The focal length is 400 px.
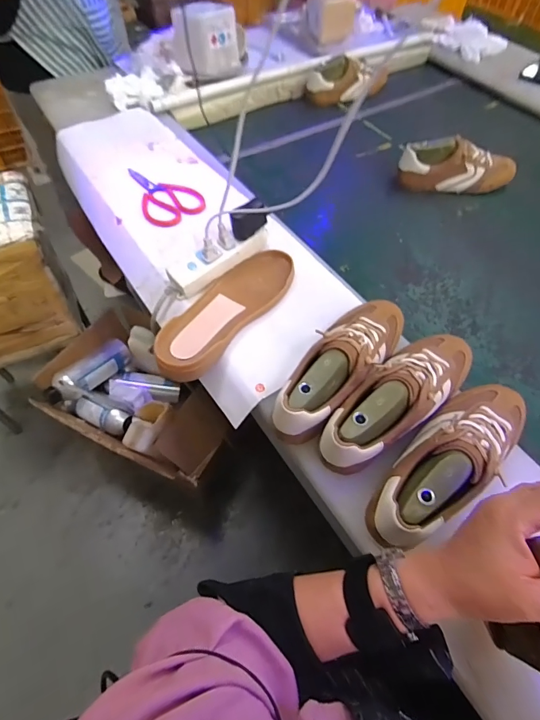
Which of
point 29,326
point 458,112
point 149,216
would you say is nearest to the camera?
point 149,216

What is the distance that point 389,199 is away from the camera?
858mm

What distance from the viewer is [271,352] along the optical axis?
0.57m

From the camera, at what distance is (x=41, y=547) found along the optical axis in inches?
46.97

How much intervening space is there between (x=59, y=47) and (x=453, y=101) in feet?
3.54

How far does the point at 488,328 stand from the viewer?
0.68 metres

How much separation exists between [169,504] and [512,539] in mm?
1112

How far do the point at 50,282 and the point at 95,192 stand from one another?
278 millimetres

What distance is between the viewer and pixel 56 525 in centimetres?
121.6

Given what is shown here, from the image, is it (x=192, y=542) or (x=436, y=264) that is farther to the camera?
(x=192, y=542)

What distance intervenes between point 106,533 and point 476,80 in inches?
70.81

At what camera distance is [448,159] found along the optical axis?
855 millimetres

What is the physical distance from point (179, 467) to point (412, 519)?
79.7cm

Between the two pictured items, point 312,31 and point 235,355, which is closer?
point 235,355

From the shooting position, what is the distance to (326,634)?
31.0 cm

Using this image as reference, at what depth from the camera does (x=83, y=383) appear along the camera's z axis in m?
1.05

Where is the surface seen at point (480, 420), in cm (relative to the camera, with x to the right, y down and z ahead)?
(24.0, 6.9, 45.9)

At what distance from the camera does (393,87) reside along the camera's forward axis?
121.8 centimetres

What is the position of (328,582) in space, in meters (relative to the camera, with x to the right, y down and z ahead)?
(0.048, 0.180, 0.326)

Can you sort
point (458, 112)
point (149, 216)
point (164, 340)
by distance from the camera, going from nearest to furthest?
point (164, 340) → point (149, 216) → point (458, 112)

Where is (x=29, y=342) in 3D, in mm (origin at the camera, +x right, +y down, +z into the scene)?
(-632, -46, 1057)

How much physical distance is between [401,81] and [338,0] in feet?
0.95

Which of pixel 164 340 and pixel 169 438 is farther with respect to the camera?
pixel 169 438
